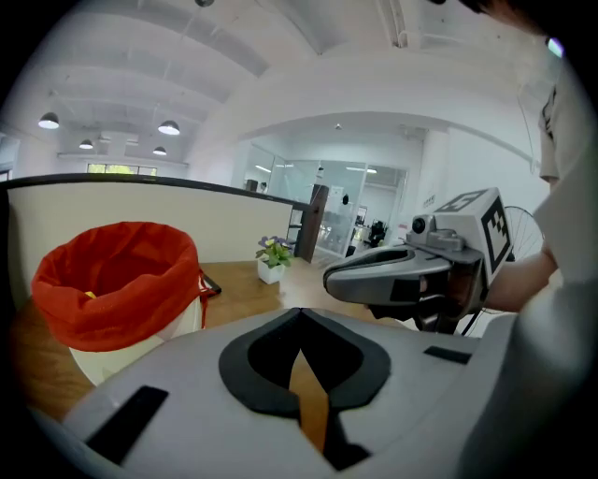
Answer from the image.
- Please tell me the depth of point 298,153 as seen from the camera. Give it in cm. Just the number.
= 383
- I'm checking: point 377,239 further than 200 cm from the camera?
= yes
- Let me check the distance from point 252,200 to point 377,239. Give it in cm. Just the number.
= 365
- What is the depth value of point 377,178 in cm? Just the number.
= 320
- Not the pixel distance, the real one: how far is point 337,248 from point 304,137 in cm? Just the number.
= 325
